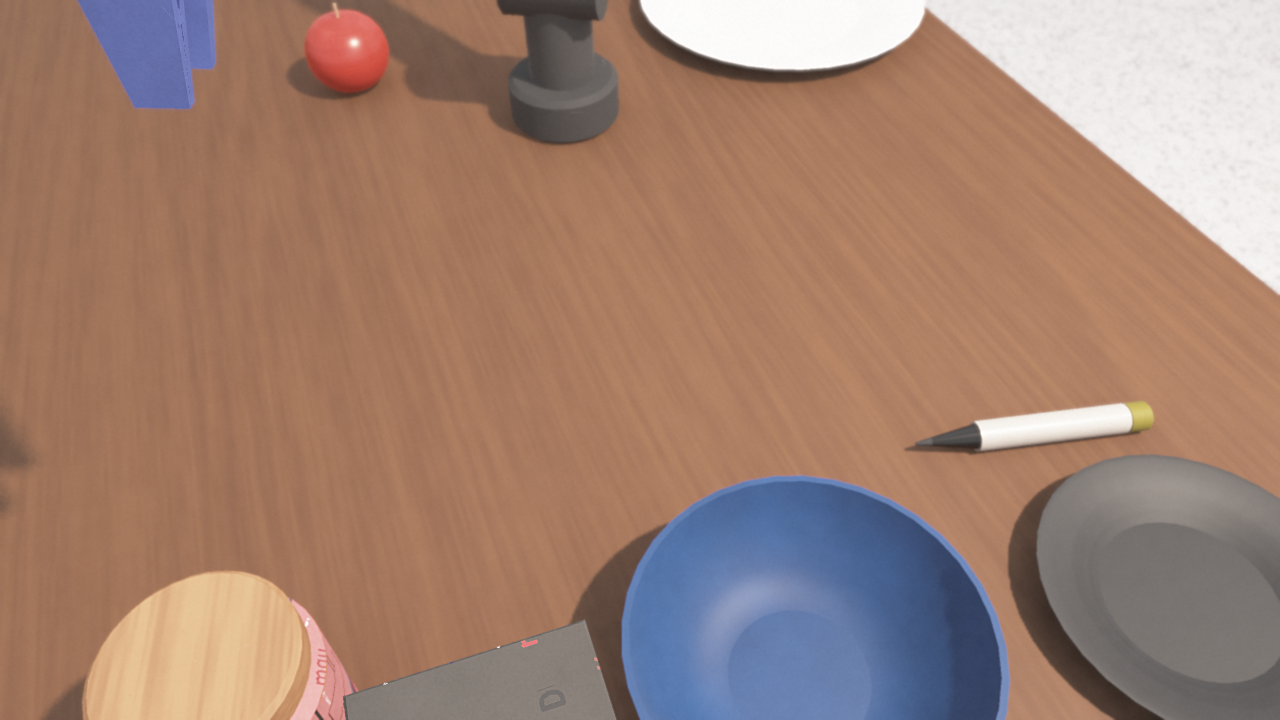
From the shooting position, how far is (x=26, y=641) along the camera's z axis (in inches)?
16.33

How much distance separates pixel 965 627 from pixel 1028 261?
0.923 ft

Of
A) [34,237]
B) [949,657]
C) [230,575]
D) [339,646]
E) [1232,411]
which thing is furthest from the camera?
[34,237]

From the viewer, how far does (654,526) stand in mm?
451

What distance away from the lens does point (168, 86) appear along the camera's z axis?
0.213 m

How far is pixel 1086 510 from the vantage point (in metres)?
0.440

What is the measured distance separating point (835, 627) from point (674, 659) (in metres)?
0.076

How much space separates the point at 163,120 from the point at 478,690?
0.618 metres

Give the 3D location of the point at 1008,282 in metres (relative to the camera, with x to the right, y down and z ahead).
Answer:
(0.226, -0.048, 0.561)

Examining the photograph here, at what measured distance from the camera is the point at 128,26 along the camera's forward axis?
0.660 feet

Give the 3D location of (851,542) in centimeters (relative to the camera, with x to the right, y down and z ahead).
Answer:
(9.7, 8.3, 41.7)

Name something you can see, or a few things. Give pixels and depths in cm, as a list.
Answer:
- plate (1169,583): 42.3 cm

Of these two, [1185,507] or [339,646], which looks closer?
[339,646]

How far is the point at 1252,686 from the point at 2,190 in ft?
2.577

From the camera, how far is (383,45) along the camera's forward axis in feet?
2.254

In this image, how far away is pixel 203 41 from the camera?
0.231 meters

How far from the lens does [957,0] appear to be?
8.373 feet

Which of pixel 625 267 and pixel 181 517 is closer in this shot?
pixel 181 517
